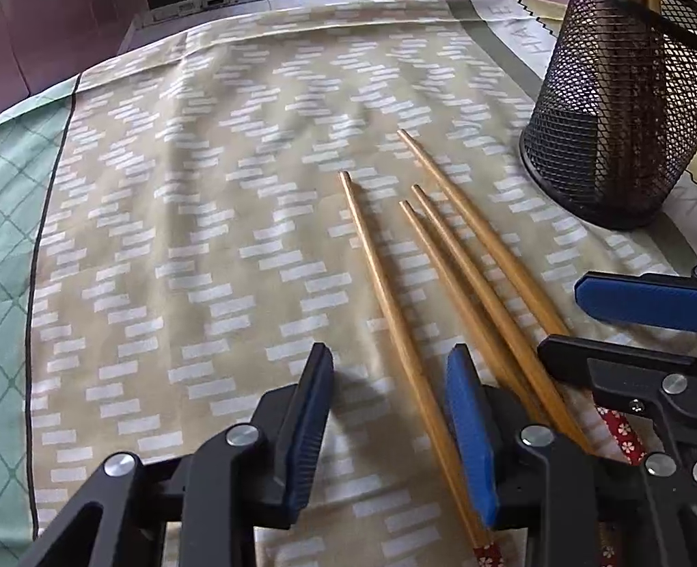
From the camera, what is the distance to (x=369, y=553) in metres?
0.102

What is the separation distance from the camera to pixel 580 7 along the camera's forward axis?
0.113 metres

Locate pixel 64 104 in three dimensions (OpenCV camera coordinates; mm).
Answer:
(-192, -111, 213)

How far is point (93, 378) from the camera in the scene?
0.421ft

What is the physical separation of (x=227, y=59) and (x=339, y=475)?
9.00 inches

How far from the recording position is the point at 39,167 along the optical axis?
0.607 ft

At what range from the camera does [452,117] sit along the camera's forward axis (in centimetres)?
19.7

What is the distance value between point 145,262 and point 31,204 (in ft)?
0.307

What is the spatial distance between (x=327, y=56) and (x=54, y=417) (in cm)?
23.8

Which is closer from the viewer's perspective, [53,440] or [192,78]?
[53,440]

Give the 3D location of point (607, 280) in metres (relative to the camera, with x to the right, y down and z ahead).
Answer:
(0.089, 0.000, 0.126)

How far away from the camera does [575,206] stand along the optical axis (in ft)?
0.538

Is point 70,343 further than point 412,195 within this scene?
No

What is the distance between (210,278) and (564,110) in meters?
0.155

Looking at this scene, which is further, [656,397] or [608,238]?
[608,238]

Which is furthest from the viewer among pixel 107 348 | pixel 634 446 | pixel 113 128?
pixel 113 128

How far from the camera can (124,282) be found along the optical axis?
148 millimetres

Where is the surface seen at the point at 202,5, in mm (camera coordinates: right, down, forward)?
(-856, -1504, 1863)

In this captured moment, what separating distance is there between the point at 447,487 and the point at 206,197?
0.144m

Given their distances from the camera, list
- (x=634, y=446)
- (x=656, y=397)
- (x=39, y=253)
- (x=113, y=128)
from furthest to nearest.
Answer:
(x=113, y=128), (x=39, y=253), (x=634, y=446), (x=656, y=397)

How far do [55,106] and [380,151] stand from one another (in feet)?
0.730

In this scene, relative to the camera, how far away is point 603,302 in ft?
0.429

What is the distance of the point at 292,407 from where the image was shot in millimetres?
96
